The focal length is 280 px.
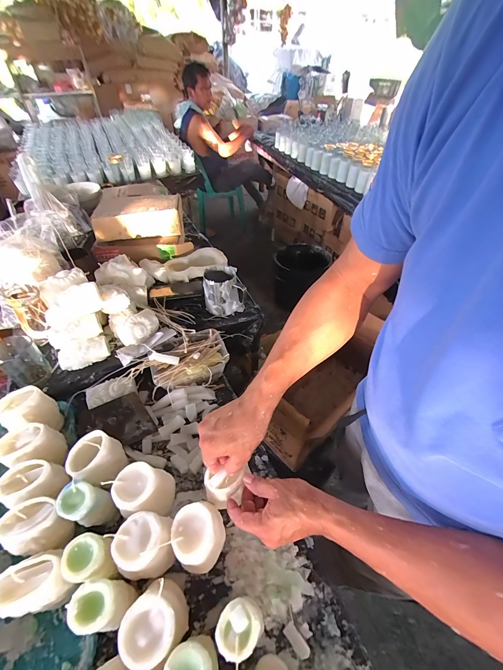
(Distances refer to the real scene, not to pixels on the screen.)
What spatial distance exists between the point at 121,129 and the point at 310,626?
2294 mm

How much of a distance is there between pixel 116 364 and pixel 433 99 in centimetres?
65.1

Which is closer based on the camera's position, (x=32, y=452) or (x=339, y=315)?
(x=339, y=315)

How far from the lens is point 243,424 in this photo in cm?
38.1

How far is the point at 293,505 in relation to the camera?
1.200 feet

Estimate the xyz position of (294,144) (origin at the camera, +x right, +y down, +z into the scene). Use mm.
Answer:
(270, -1194, 1765)

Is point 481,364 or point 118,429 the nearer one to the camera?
point 481,364

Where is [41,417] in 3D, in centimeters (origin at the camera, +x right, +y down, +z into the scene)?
(-38.8, 15.3, 52.2)

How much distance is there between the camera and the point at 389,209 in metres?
0.286

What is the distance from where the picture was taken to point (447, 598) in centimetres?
25.1

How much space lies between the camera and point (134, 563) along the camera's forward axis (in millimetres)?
361

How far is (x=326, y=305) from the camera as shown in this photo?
1.320 ft

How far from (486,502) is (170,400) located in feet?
1.714

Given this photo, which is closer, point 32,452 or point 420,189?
point 420,189

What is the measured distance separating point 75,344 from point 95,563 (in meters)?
0.400

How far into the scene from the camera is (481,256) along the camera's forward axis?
0.618 ft

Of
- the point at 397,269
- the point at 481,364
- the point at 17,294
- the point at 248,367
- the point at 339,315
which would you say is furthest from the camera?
the point at 248,367

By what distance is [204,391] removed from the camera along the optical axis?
0.624 metres

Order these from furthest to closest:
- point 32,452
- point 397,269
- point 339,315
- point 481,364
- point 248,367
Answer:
point 248,367 > point 32,452 > point 339,315 > point 397,269 > point 481,364

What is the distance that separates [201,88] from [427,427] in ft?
7.792

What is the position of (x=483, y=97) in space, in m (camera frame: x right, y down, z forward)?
(0.141, -0.144, 0.172)

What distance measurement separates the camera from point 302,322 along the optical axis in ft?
1.355

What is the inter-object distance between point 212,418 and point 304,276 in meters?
1.428
